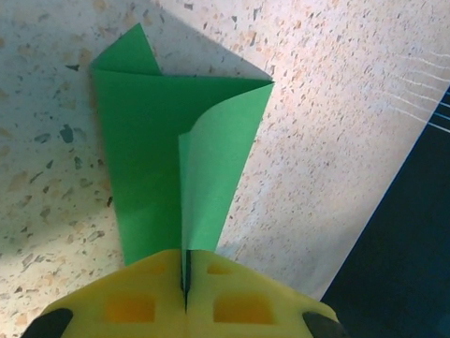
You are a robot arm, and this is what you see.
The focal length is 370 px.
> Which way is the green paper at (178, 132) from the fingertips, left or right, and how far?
3 mm to the left
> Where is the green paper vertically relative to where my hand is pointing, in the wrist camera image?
24 mm up
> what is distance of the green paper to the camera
109 mm
